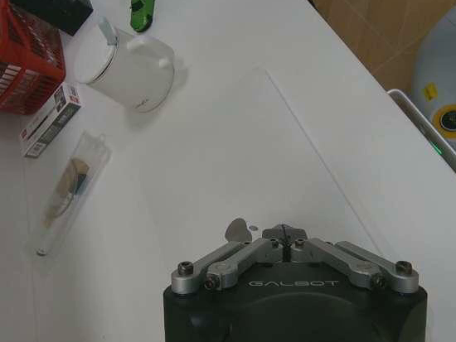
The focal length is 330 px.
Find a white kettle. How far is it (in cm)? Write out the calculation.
Location: (128, 67)
Edge pixels: (110, 97), (141, 35)
Size in pixels = sqrt((141 - 110)^2 + (97 - 35)^2) = 69 px
True size ≈ 9.0 cm
Distance = focal length * true size / size in pixels = 330 * 9.0 / 69 = 43.0 cm
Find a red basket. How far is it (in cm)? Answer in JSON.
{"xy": [31, 60], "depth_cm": 56.3}
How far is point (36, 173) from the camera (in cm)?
58.9
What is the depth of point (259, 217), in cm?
32.4
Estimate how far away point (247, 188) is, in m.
0.341
